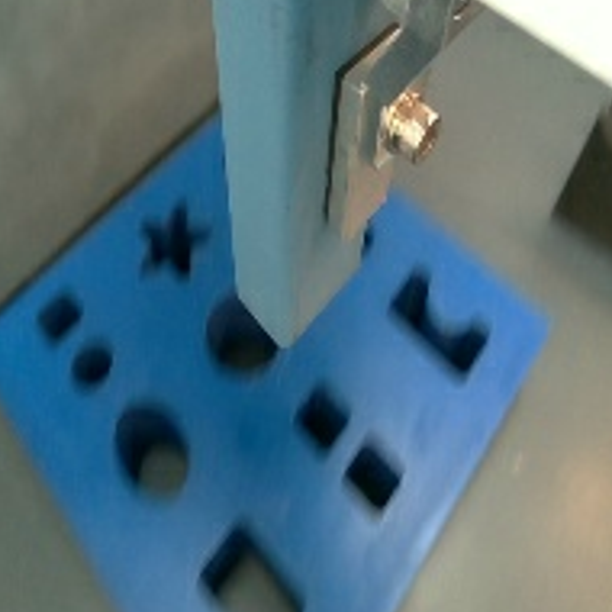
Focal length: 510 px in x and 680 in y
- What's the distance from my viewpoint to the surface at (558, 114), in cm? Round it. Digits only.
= 43
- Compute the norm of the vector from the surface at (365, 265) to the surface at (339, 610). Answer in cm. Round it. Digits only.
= 14
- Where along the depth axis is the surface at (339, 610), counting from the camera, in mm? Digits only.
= 224
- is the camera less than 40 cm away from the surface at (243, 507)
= yes
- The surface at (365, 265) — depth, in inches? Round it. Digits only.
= 12
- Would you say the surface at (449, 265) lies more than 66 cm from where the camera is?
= no
